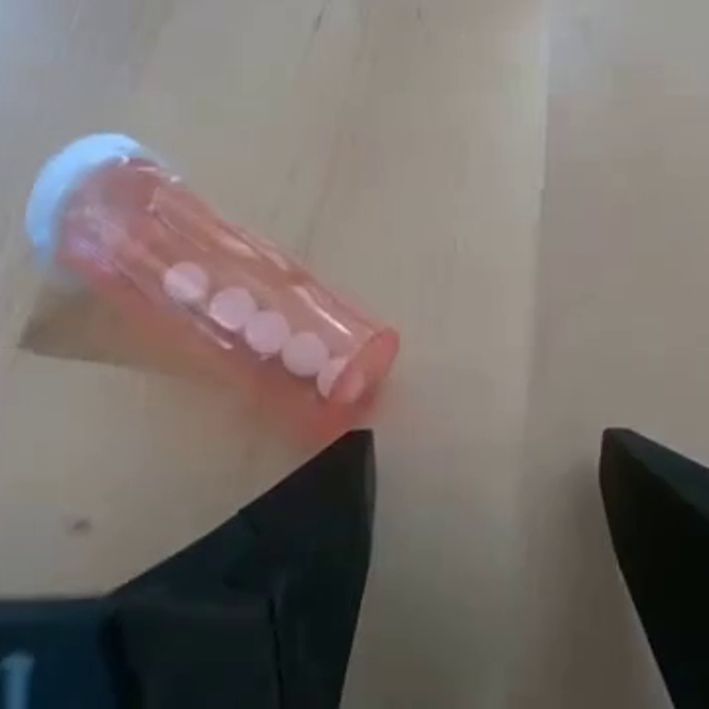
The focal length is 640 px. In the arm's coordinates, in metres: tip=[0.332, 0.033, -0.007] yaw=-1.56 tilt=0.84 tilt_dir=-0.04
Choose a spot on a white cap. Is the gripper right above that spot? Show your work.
White cap: pixel (99, 148)
Where the gripper would land: (494, 471)
Gap right in the picture ≈ -0.071 m
Gap up in the picture ≈ 0.049 m
Picture right, in the arm's axes = (cos(yaw), sin(yaw)) = (cos(-1.56), sin(-1.56)) = (0.011, -1.000)
Picture up, in the arm's axes = (-sin(yaw), cos(yaw)) = (1.000, 0.011)
Move = gap right × picture right + gap up × picture up = -0.071 × (0.011, -1.000) + 0.049 × (1.000, 0.011) = (0.048, 0.072) m
Target = tip + move = (0.332, 0.033) + (0.048, 0.072) = (0.380, 0.105) m
Length of the move = √(0.048² + 0.072²) = 0.087 m
Lined up (within 0.02 m)? 0.087 ≥ 0.02, so no
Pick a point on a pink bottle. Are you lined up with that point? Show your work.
Pink bottle: pixel (199, 282)
Where the gripper would land: (494, 471)
Gap right in the picture ≈ -0.056 m
Gap up in the picture ≈ 0.032 m
Picture right, in the arm's axes = (cos(yaw), sin(yaw)) = (cos(-1.56), sin(-1.56)) = (0.011, -1.000)
Picture up, in the arm's axes = (-sin(yaw), cos(yaw)) = (1.000, 0.011)
Move = gap right × picture right + gap up × picture up = -0.056 × (0.011, -1.000) + 0.032 × (1.000, 0.011) = (0.031, 0.056) m
Target = tip + move = (0.332, 0.033) + (0.031, 0.056) = (0.363, 0.089) m
Length of the move = √(0.031² + 0.056²) = 0.064 m
Lined up (within 0.02 m)? 0.064 ≥ 0.02, so no
